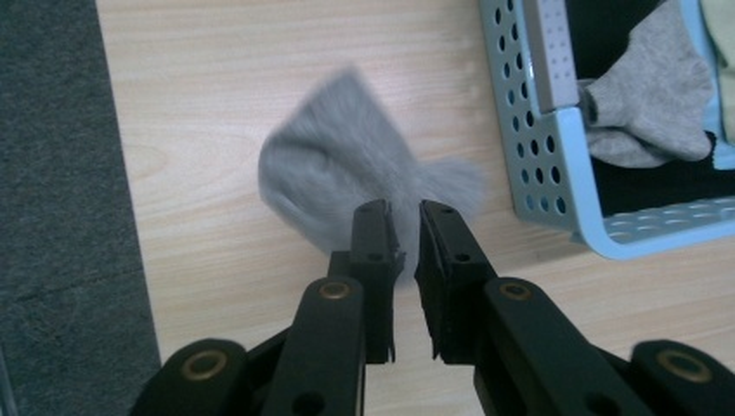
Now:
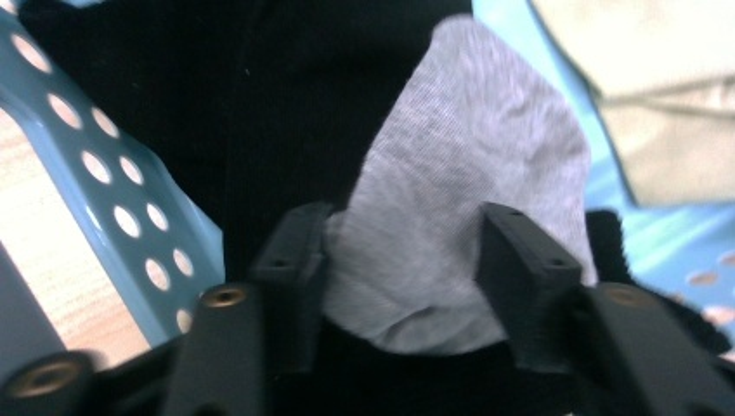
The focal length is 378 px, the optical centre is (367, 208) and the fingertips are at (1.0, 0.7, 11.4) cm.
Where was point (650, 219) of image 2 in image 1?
[729, 151]
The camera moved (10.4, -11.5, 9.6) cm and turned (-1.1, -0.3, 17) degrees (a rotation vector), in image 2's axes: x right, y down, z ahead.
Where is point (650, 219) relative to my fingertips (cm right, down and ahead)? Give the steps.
In image 1: (729, 151)
Lens distortion: small
Without the rotation = (729, 151) rotated by (1.1, 0.3, -17) degrees = (701, 38)
Disparity in y = 38 - 219 = -181 px
Pixels from centre = 38 - 208 = -170 px
Depth = (focal length * move down - pixels from centre * move ahead) / disparity = (378 * (-11.5) - (-170) * 9.6) / (-181) = (-4347 - (-1632)) / (-181) = -2715 / (-181) = 15.0 cm
Right of the camera ~ 11.4 cm
Down from the camera ~ 0.4 cm
From the fingertips = (right, down, depth) - fingertips = (11.4, 0.4, 15.0) - (1.0, 0.7, 11.4) = (10.4, -0.3, 3.6) cm
If I closed now, would that point be between the fingertips? no
